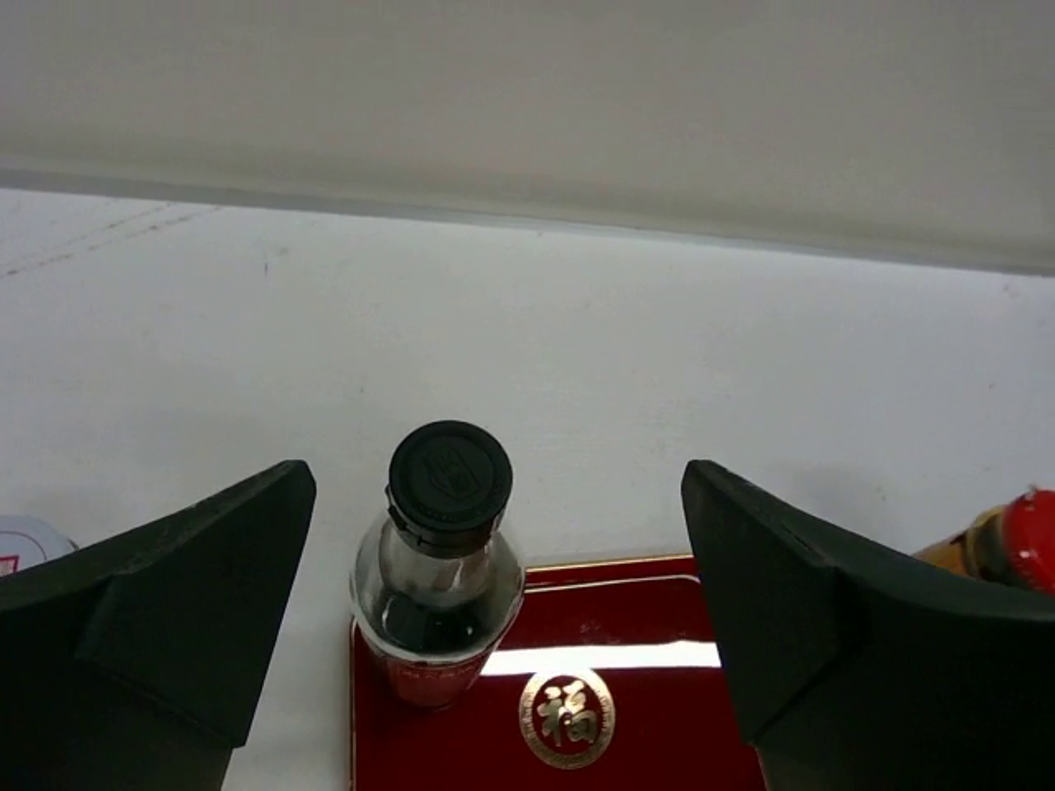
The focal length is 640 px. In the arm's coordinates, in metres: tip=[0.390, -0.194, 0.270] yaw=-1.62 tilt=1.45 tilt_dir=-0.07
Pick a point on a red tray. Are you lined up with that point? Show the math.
Red tray: pixel (660, 701)
Where the gripper would land if lowered straight down: (488, 496)
Offset right in the picture ≈ 0.136 m
Offset up in the picture ≈ -0.012 m
Picture right, in the arm's axes = (cos(yaw), sin(yaw)) = (cos(-1.62), sin(-1.62)) = (-0.049, -0.999)
Picture up, in the arm's axes = (-sin(yaw), cos(yaw)) = (0.999, -0.049)
Move = offset right · picture right + offset up · picture up = 0.136 · (-0.049, -0.999) + (-0.012) · (0.999, -0.049) = (-0.019, -0.135) m
Target = tip + move = (0.390, -0.194) + (-0.019, -0.135) = (0.371, -0.329) m
Distance to move = √((-0.019)² + (-0.135)²) = 0.136 m
Lined up (within 0.02 m)? 0.136 ≥ 0.02, so no
